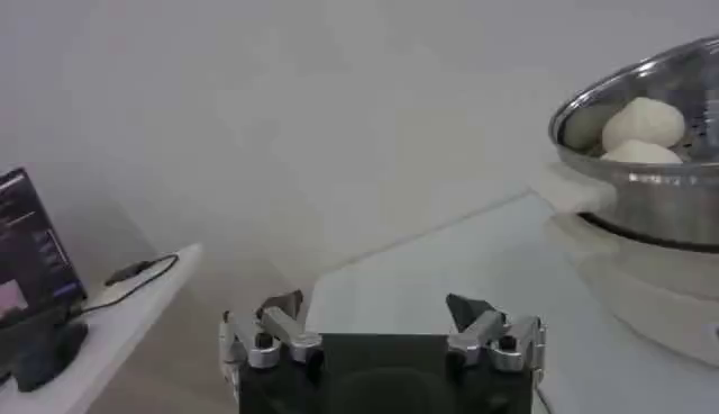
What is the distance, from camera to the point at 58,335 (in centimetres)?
49.4

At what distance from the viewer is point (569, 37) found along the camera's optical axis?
2.008 feet

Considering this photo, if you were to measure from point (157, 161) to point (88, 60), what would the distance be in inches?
8.33

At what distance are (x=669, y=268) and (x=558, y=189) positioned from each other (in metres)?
0.106

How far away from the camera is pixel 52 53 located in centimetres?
67.5

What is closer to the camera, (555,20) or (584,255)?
(584,255)

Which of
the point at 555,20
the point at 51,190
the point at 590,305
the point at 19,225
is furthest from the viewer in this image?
the point at 51,190

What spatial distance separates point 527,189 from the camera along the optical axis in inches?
28.59

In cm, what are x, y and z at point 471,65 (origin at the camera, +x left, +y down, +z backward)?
(-19.8, -24.5, -64.0)

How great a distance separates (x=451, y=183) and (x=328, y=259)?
0.306 m

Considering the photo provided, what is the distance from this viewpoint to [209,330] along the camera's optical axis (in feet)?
3.003

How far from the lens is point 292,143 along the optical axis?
0.716 meters

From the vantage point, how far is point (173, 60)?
0.666 m

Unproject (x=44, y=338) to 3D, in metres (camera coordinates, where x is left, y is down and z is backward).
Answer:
(0.414, 0.173, -0.488)

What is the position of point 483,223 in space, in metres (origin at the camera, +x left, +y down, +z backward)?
(-0.242, 0.031, -0.708)

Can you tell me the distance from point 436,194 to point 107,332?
590 mm

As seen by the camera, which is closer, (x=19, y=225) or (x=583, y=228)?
(x=583, y=228)

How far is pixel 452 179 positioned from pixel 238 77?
1.457 feet

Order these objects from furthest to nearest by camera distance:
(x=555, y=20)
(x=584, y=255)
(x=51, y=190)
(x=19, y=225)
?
(x=51, y=190), (x=19, y=225), (x=555, y=20), (x=584, y=255)

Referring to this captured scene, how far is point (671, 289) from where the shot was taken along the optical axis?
32.2cm

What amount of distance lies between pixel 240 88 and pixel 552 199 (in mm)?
564

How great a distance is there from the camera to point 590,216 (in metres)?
0.349

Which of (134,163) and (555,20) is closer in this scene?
(555,20)
